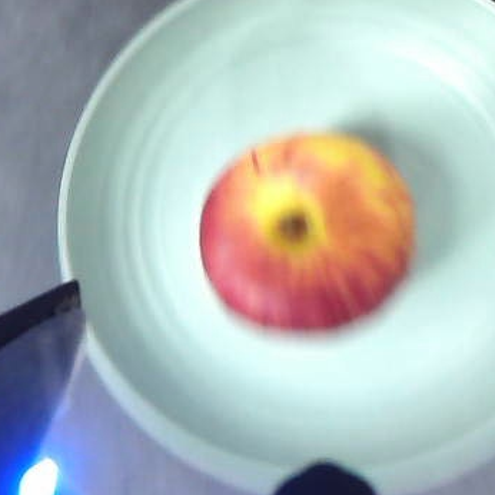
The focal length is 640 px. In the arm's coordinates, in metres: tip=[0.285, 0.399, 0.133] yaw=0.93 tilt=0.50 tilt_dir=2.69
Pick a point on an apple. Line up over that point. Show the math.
Apple: at (308, 221)
Where the gripper would land: (331, 285)
Offset right in the image ~ -0.007 m
Offset up in the image ~ 0.018 m
Image right, in the arm's axes = (cos(yaw), sin(yaw)) = (cos(0.93), sin(0.93)) = (0.598, 0.802)
Image up, in the arm's axes = (-sin(yaw), cos(yaw)) = (-0.802, 0.598)
Move = offset right * image right + offset up * image up = -0.007 * (0.598, 0.802) + 0.018 * (-0.802, 0.598) = (-0.019, 0.005) m
Goal = tip + move = (0.285, 0.399) + (-0.019, 0.005) = (0.266, 0.404) m
Length of the move = sqrt((-0.019)**2 + 0.005**2) = 0.01965 m
Lined up already (within 0.02 m)? 0.01965 < 0.02, so yes
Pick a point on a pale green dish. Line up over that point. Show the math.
Pale green dish: at (375, 47)
Where the gripper would land: (331, 285)
Offset right in the image ~ 0.012 m
Offset up in the image ~ 0.088 m
Image right, in the arm's axes = (cos(yaw), sin(yaw)) = (cos(0.93), sin(0.93)) = (0.598, 0.802)
Image up, in the arm's axes = (-sin(yaw), cos(yaw)) = (-0.802, 0.598)
Move = offset right * image right + offset up * image up = 0.012 * (0.598, 0.802) + 0.088 * (-0.802, 0.598) = (-0.063, 0.062) m
Goal = tip + move = (0.285, 0.399) + (-0.063, 0.062) = (0.222, 0.461) m
Length of the move = sqrt((-0.063)**2 + 0.062**2) = 0.088 m
Lined up already (within 0.02 m)? 0.088 >= 0.02, so no
